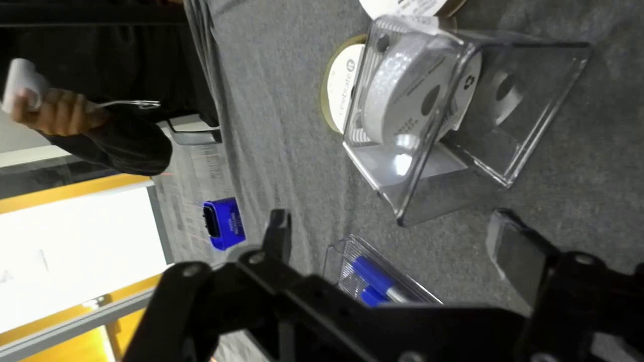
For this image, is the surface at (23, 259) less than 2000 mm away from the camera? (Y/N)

N

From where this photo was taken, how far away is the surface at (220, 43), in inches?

Roughly 21.5 in.

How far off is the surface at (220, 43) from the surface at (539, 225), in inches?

I get 18.9 in.

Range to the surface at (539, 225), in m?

It's 0.248 m away.

